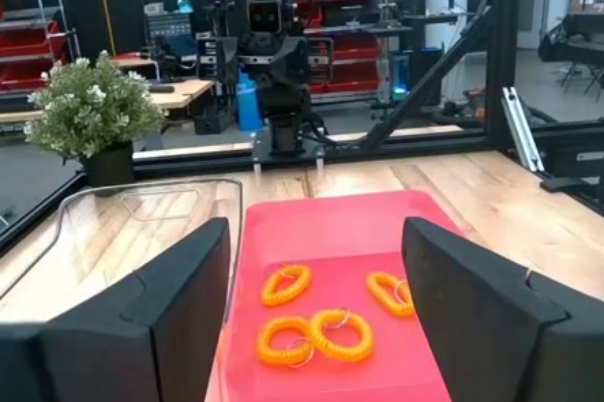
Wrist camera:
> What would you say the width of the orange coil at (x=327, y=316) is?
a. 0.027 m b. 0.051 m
b. 0.051 m
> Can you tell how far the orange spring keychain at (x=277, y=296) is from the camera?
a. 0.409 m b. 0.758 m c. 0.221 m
a. 0.409 m
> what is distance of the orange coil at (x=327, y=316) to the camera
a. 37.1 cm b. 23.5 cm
a. 37.1 cm
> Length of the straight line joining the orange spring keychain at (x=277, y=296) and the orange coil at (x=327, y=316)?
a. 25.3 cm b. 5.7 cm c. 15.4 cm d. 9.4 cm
b. 5.7 cm
